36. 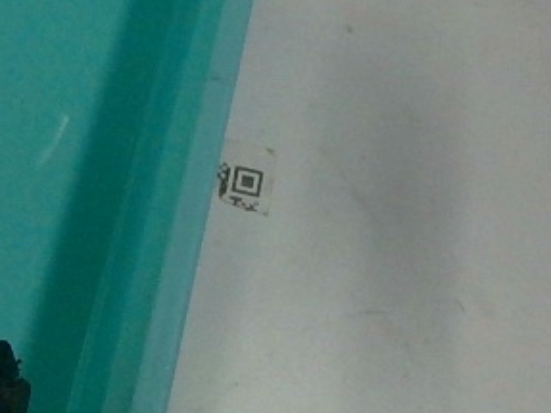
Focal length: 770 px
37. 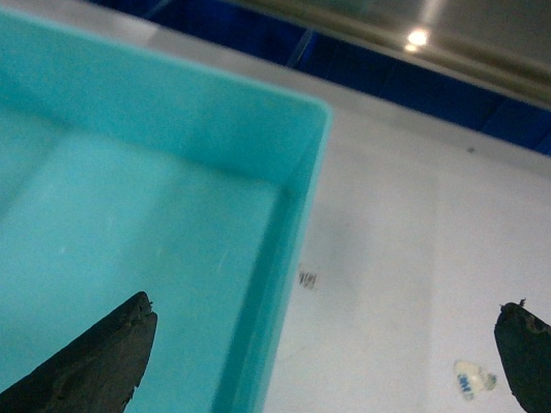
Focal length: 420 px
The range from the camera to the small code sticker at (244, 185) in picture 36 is 20 cm.
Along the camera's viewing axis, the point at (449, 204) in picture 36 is 22 cm out.
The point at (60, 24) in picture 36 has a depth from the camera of 21 cm.
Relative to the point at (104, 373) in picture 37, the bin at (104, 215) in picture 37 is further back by 26 cm.
